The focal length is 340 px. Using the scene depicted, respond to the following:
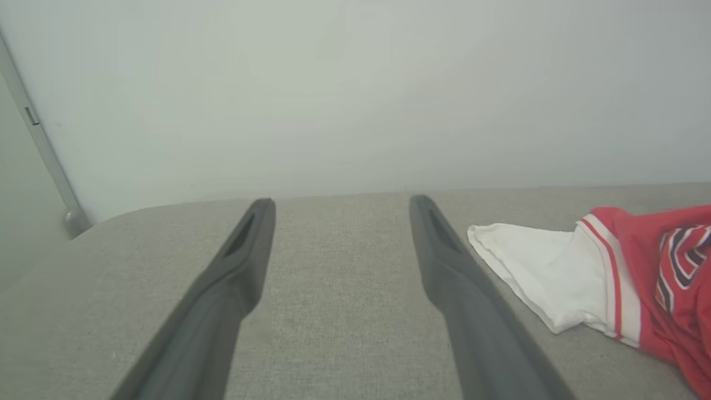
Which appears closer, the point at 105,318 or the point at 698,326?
the point at 698,326

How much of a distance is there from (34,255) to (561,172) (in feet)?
3.389

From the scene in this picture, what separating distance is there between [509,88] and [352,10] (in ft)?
0.985

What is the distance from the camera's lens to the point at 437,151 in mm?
642

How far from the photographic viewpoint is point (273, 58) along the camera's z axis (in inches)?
22.70

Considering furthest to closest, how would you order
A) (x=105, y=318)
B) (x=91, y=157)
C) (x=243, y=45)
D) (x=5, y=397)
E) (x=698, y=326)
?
(x=91, y=157)
(x=243, y=45)
(x=105, y=318)
(x=5, y=397)
(x=698, y=326)

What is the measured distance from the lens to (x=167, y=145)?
2.185 feet

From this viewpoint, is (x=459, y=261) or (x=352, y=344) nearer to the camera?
(x=459, y=261)

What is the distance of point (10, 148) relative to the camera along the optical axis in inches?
23.24

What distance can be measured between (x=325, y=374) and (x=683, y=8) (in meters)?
0.750

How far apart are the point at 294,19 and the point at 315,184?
30.3cm

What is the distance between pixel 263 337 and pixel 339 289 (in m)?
0.073

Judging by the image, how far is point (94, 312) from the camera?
0.303 m

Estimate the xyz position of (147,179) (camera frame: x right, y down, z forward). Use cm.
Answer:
(-43.4, -4.2, 70.6)

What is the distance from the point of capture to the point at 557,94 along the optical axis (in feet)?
1.902

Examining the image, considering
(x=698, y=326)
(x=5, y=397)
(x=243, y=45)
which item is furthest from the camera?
(x=243, y=45)

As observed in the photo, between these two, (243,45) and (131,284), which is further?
(243,45)

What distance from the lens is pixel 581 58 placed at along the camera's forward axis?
550mm

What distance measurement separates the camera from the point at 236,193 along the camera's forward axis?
27.92 inches

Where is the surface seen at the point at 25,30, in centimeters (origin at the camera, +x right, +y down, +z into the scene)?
(-58.9, -30.0, 56.6)

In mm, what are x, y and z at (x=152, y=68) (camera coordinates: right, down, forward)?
(-364, -236, 594)

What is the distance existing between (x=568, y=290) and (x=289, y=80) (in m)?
0.516

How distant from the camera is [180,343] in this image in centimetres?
6.3
